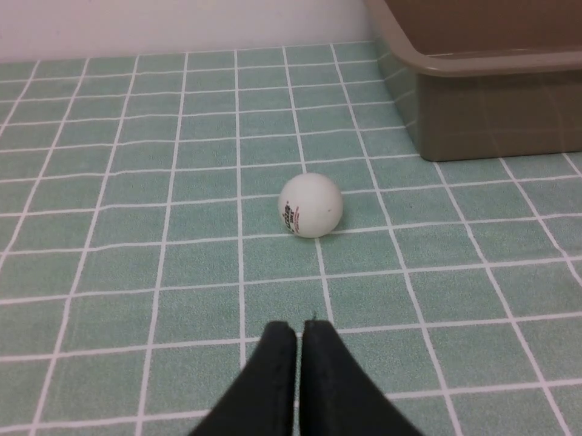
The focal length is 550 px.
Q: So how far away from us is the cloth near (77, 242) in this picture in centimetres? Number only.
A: 33.4
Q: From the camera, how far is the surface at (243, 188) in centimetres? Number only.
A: 37.8
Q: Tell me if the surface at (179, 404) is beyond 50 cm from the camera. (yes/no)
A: No.
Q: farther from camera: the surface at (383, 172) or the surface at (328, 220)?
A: surface at (383, 172)
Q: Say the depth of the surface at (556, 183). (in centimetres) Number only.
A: 38.4
